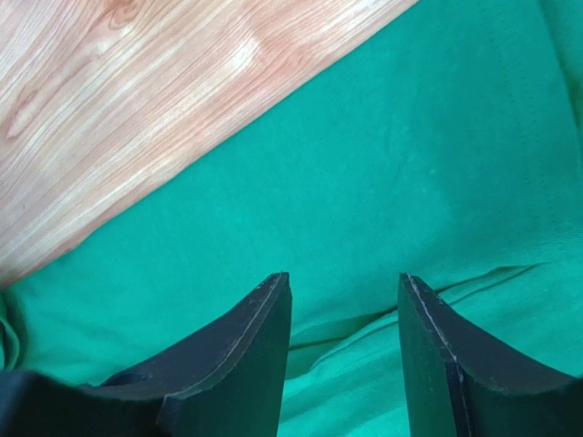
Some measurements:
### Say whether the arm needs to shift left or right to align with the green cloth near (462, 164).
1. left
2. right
2

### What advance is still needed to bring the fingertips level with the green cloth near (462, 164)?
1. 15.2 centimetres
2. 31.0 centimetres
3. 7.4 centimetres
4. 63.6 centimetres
3

